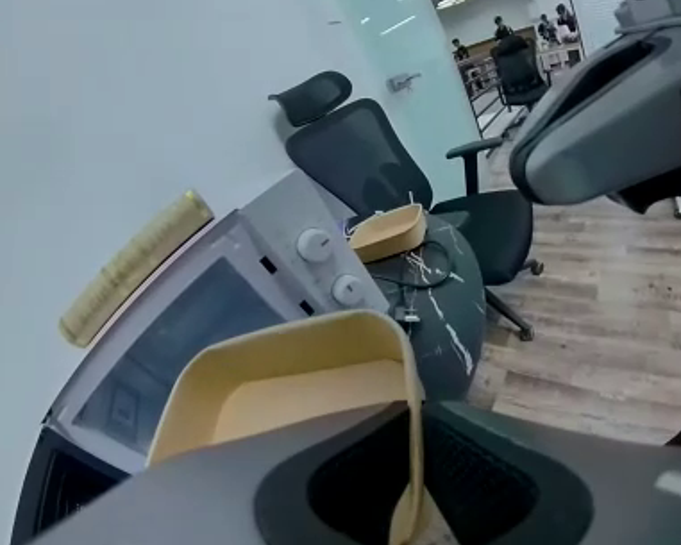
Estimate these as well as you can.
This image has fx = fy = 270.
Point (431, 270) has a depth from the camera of 17.4 inches.
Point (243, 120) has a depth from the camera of 35.1 inches.
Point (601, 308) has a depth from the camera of 29.3 inches.
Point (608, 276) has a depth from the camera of 31.5 inches.
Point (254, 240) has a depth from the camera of 12.4 inches.
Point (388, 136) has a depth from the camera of 41.8 inches.
